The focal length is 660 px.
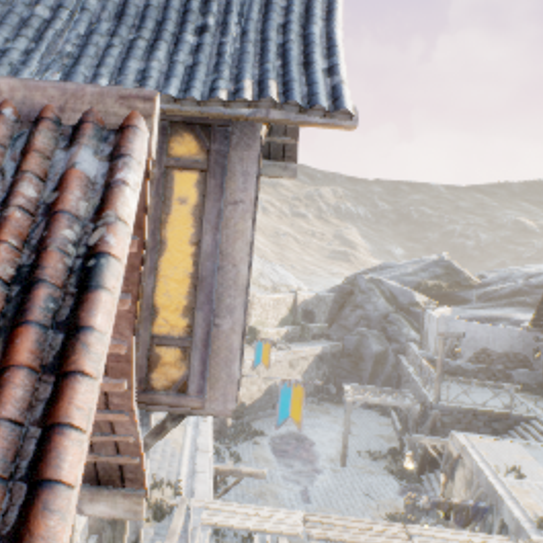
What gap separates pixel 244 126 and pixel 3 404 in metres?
4.92

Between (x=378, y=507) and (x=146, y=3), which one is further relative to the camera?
(x=378, y=507)

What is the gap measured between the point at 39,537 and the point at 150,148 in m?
1.87

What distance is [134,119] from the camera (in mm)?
3151

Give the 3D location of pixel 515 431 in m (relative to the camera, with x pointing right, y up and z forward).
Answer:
(9.83, -6.50, 27.86)

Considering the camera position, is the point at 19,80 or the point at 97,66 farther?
the point at 97,66

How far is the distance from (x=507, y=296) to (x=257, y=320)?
1902cm

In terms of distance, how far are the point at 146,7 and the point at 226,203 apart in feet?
8.32

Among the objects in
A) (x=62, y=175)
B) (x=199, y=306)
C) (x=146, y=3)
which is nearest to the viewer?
(x=62, y=175)

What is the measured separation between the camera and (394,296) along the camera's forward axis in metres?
45.6

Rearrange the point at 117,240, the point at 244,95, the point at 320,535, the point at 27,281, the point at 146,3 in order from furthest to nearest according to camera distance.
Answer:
1. the point at 320,535
2. the point at 146,3
3. the point at 244,95
4. the point at 117,240
5. the point at 27,281

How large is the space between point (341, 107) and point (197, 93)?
1.37m

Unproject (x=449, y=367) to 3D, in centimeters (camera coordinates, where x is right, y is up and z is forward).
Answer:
(906, -495, 3489)

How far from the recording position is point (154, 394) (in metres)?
6.58

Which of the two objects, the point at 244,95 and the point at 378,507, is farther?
the point at 378,507

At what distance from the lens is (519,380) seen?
34.1 m

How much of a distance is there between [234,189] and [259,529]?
27.9 feet

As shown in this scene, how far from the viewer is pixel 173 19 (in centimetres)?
720

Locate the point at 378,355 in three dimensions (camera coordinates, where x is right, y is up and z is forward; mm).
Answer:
(6532, -5251, 42047)

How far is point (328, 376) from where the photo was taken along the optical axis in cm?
4277

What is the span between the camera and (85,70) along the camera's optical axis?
20.7 feet

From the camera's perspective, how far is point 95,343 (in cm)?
240

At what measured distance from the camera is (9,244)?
2.62 meters
